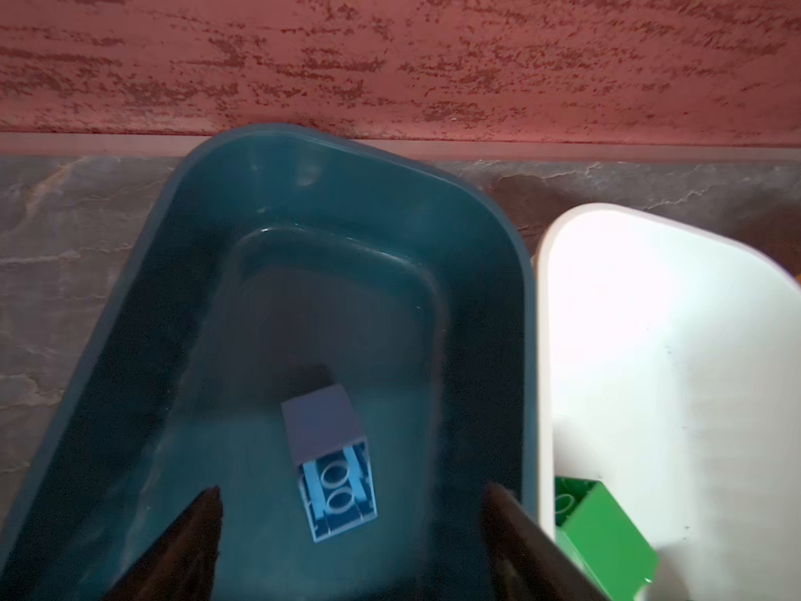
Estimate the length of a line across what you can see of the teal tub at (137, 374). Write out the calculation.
Physical span ≈ 16.9 cm
Edge pixels: (75, 371), (535, 371)
Span in pixels = 535 − 75 = 460 px
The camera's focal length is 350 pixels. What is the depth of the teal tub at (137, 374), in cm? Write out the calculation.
Depth = focal length × physical span / span in pixels = 350 × 16.9 / 460 = 12.9 cm
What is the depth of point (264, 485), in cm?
17.0
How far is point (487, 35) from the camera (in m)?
0.211
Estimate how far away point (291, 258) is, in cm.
20.7
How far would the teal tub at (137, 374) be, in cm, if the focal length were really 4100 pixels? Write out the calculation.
Depth = focal length × physical span / span in pixels = 4100 × 16.9 / 460 = 150.6 cm
